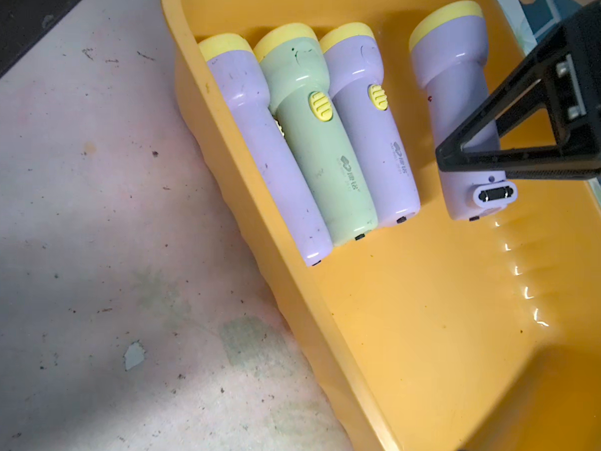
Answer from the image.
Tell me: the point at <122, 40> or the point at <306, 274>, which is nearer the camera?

the point at <306, 274>

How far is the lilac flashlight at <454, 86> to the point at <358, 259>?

12.3cm

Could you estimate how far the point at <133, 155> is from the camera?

19.2cm

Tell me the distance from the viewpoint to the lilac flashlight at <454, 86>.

23.4cm

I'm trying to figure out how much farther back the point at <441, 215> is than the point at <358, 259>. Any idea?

4.6cm

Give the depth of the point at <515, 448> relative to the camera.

23.2cm

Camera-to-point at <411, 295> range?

24.3cm

